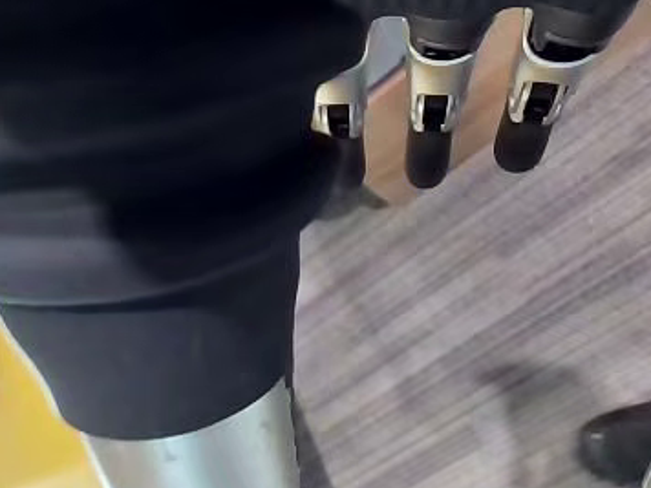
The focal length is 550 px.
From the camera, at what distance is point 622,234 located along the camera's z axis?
0.58 meters

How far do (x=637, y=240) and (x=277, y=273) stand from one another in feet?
1.99

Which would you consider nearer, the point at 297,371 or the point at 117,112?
the point at 117,112

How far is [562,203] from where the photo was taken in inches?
24.55

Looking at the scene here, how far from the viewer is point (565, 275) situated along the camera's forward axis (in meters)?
0.60

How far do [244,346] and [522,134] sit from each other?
0.13 meters

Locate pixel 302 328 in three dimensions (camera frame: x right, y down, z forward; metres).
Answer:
(-0.030, 0.114, 0.752)

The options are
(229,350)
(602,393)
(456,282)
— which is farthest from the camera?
(456,282)

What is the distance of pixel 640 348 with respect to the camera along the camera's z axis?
546 millimetres

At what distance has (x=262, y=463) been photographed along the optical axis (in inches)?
3.08

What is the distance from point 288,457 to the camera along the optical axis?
84mm

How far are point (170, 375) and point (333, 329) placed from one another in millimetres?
671

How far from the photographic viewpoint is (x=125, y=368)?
0.201ft

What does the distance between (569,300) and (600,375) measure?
0.09m

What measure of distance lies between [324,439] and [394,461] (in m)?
0.10

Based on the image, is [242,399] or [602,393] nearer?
[242,399]

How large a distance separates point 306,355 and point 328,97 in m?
0.63

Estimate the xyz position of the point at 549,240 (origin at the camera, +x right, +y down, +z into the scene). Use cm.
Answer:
(25.2, -0.4, 62.0)

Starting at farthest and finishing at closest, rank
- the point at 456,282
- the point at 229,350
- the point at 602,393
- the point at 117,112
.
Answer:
1. the point at 456,282
2. the point at 602,393
3. the point at 229,350
4. the point at 117,112

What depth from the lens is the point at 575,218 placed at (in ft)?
2.01

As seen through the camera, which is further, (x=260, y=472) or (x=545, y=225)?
(x=545, y=225)

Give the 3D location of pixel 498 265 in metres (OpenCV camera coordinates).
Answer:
(0.202, 0.025, 0.641)

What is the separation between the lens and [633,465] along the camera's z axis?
510 millimetres
